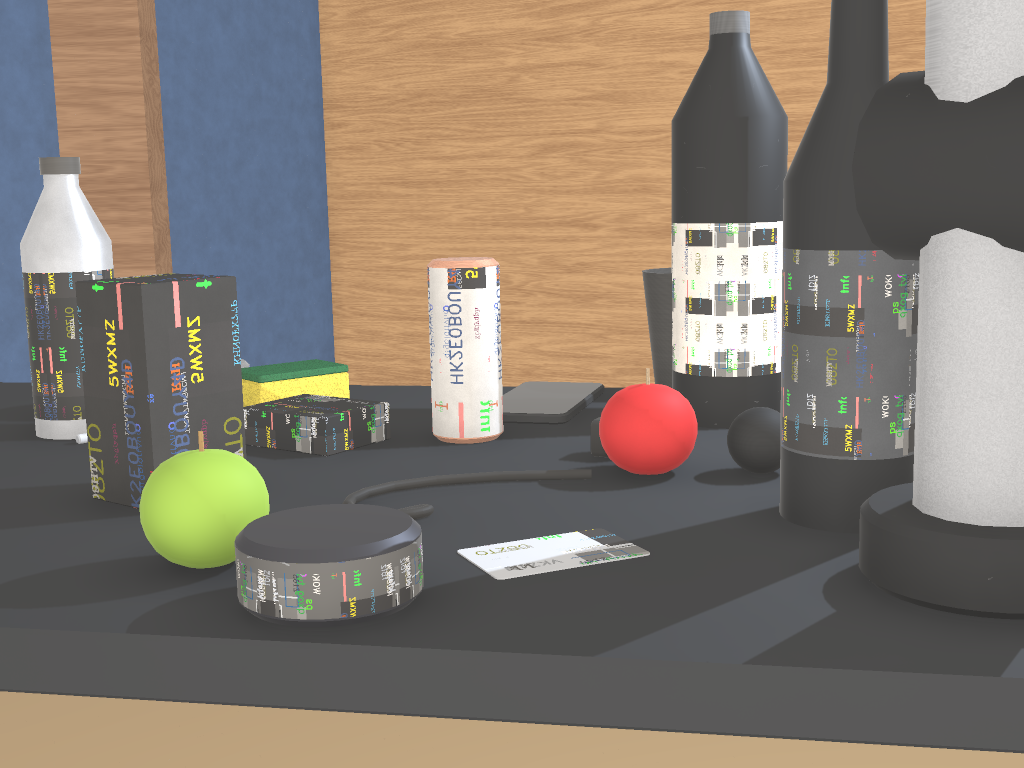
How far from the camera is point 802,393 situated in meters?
0.668

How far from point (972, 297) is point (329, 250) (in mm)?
4151

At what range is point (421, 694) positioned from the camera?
515mm

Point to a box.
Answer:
(157, 374)

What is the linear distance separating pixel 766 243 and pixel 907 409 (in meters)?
0.297

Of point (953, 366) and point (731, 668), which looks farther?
point (953, 366)

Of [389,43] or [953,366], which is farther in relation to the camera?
[389,43]

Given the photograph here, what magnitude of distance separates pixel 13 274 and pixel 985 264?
10.720ft

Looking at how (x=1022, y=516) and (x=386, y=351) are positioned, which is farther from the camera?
(x=386, y=351)

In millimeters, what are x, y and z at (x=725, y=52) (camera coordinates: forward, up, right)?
(929, 247, 159)

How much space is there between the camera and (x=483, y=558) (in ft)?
2.072

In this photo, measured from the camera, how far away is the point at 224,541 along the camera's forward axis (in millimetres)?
607

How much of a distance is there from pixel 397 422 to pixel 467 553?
1.227 feet

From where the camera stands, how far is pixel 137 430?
0.738m

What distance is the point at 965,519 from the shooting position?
1.809 feet

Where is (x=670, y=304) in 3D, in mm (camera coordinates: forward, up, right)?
(1051, 67, 134)

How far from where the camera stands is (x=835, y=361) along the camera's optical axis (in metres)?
0.652

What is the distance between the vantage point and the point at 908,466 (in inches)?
26.18
